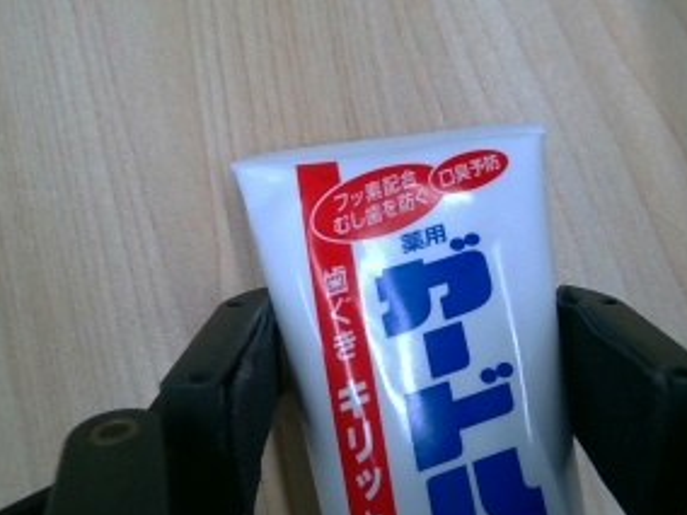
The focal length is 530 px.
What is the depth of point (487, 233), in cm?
9.3
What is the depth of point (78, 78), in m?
0.11
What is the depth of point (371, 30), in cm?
11.6
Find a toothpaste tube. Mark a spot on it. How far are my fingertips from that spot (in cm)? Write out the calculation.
Where the fingertips would meet: at (415, 318), depth ≈ 11.2 cm
Toothpaste tube: at (397, 221), depth ≈ 9.2 cm
Ahead = object depth - fingertip depth = 9.2 - 11.2 = -2.0 cm
Right of the fingertips ≈ -0.5 cm
Down from the fingertips ≈ -1.8 cm
Straight-line distance = sqrt(ahead^2 + right^2 + down^2) = sqrt((-2.0)^2 + (-0.5)^2 + (-1.8)^2) = 2.7 cm
